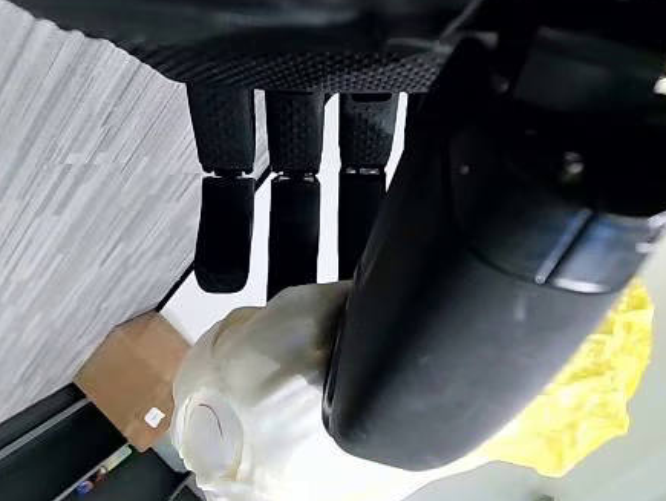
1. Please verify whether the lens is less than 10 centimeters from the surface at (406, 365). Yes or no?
yes
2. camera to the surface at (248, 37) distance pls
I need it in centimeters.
6.2 centimeters
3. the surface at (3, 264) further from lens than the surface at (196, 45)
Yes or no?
yes
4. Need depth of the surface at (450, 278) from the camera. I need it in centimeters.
5.9 centimeters
